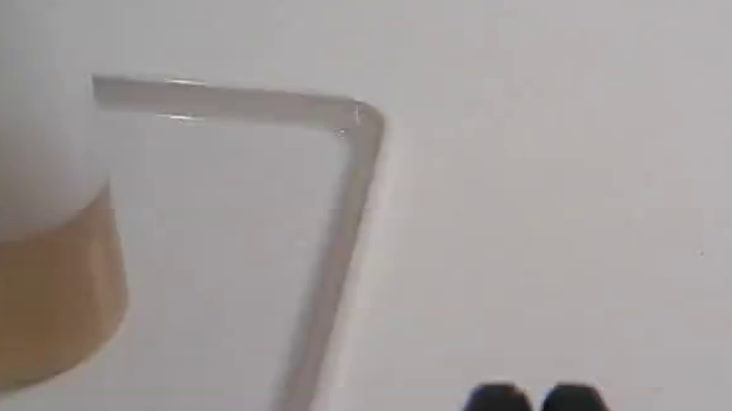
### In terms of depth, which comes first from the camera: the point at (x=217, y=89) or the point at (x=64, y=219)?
The point at (x=64, y=219)

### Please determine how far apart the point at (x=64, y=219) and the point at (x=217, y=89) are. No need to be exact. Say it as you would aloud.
Eighteen centimetres

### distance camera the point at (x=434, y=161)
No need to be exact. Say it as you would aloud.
Forty-nine centimetres

